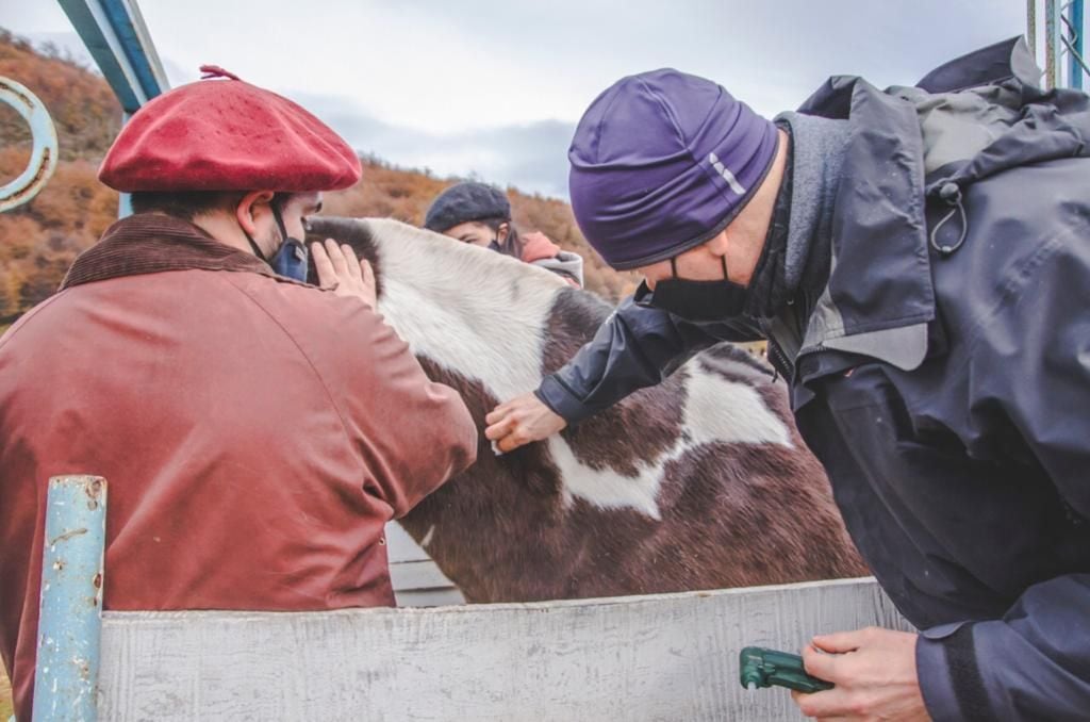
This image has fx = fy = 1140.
Of the black face mask at pixel x=699, y=297 and the blue face mask at pixel x=284, y=253, the shallower in depth is the black face mask.
The black face mask at pixel x=699, y=297 and the brown and white horse at pixel x=603, y=470 are 0.52 m apart.
Between the brown and white horse at pixel x=603, y=470 and the green handled tool at pixel x=776, y=671, the one that comes first in depth is the green handled tool.
The range from the camera to point x=672, y=289 is 1.18 m.
The actual distance between the blue face mask at pixel x=284, y=253 and the green handled tool at pixel x=776, y=671 is close to 0.73 m.
